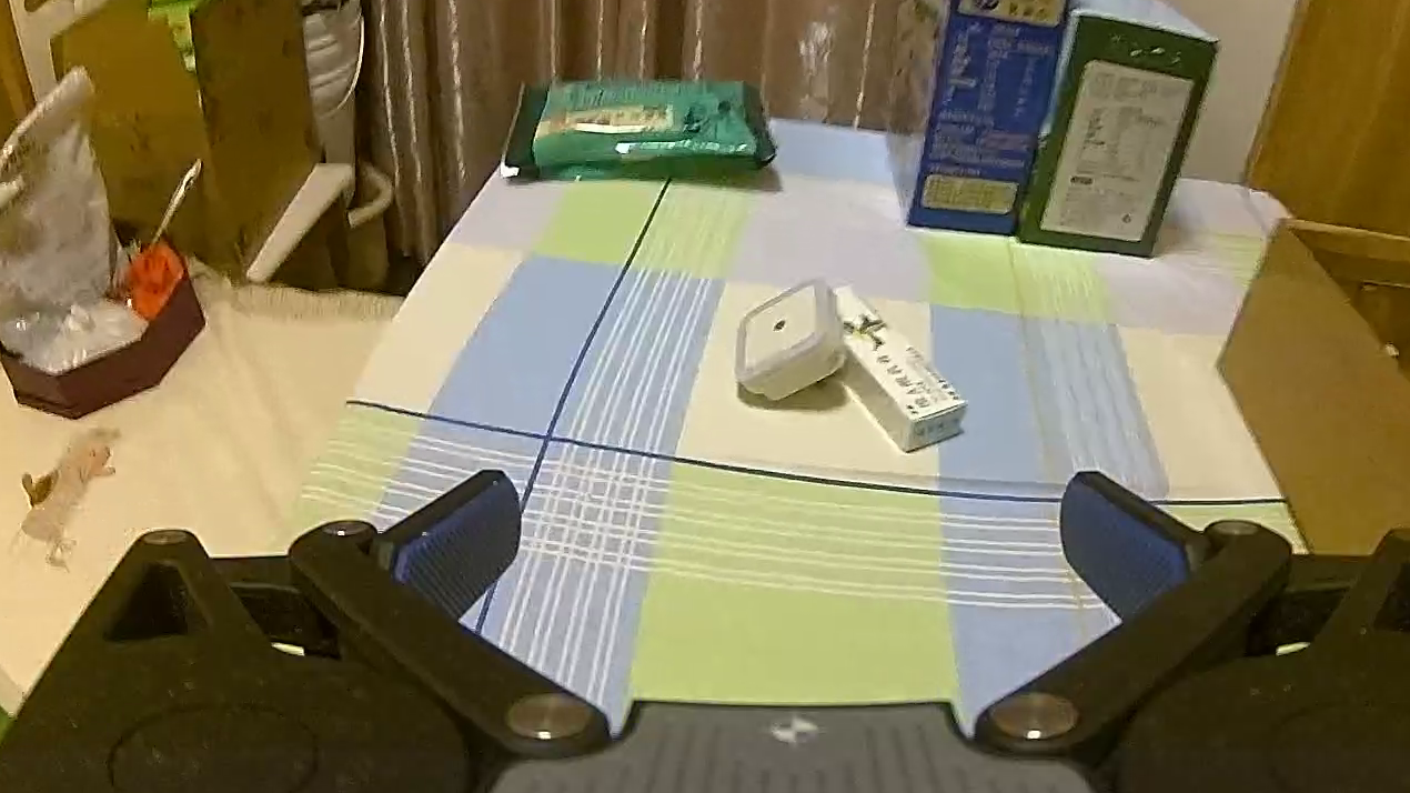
I need the length of the green packet at (580, 127).
1. 101.8 cm 2. 21.2 cm 3. 9.7 cm 4. 46.5 cm
2
What's the straight distance from the dark green box at (1135, 71) over to the green packet at (580, 127)?
1. 6.8 cm 2. 43.3 cm 3. 23.3 cm 4. 12.6 cm
2
Report the depth value at the dark green box at (1135, 71).
1. 6.6 cm 2. 13.5 cm 3. 27.5 cm 4. 56.3 cm
4
